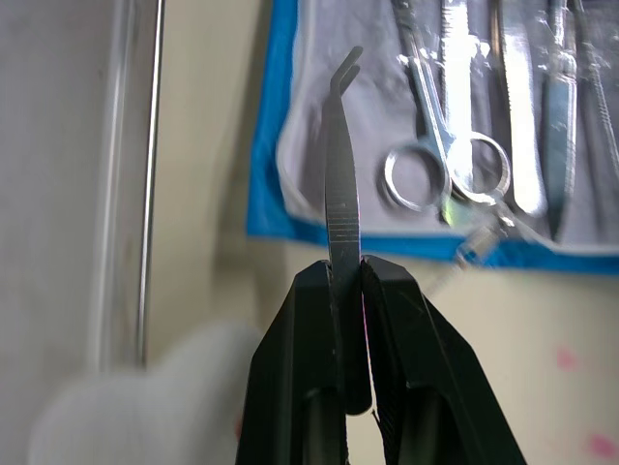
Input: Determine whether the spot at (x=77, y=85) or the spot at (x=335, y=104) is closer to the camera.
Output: The spot at (x=335, y=104)
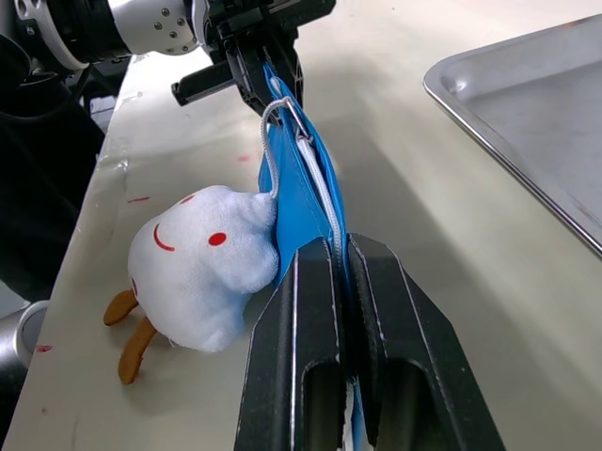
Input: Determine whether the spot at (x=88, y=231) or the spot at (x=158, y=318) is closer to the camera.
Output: The spot at (x=158, y=318)
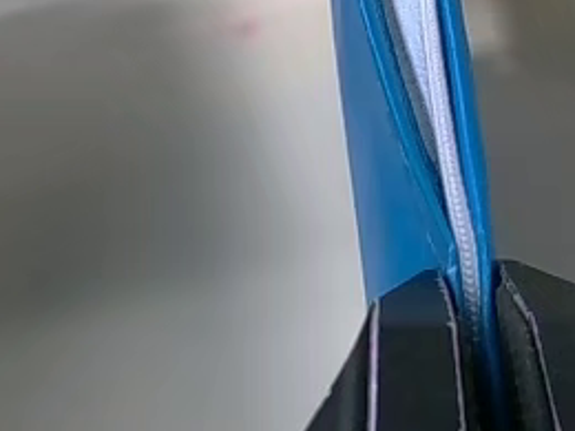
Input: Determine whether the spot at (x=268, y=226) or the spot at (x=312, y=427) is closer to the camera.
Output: The spot at (x=312, y=427)
